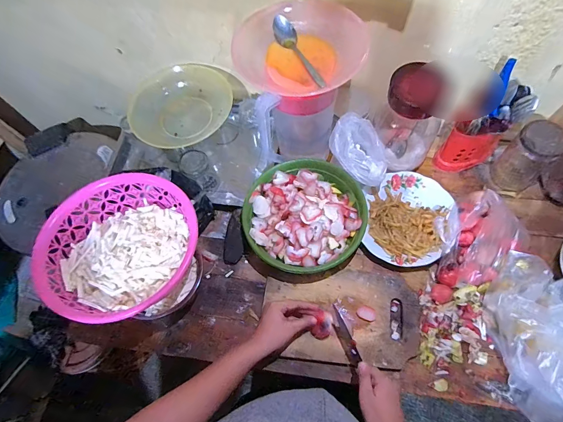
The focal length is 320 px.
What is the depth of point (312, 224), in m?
0.596
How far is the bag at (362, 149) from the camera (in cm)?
63.8
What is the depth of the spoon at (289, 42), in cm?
53.1
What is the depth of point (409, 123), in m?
0.576
